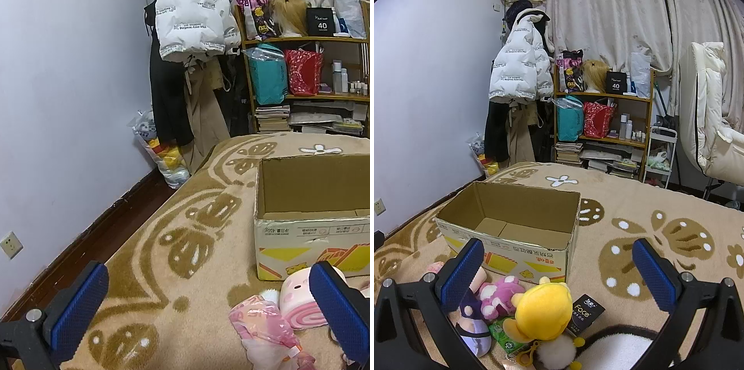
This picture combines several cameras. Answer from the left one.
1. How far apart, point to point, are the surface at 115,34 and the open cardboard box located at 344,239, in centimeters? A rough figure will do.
I get 142 cm.
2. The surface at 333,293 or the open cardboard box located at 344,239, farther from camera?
The open cardboard box located at 344,239, I'd say.
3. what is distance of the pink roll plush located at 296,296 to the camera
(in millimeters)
Roughly 208 mm from the viewpoint.
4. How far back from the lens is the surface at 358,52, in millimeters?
I'd say 971 mm.
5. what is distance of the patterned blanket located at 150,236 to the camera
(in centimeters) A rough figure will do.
Roughly 44 cm from the viewpoint.
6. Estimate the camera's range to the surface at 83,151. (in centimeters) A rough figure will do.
Estimated at 111 cm.
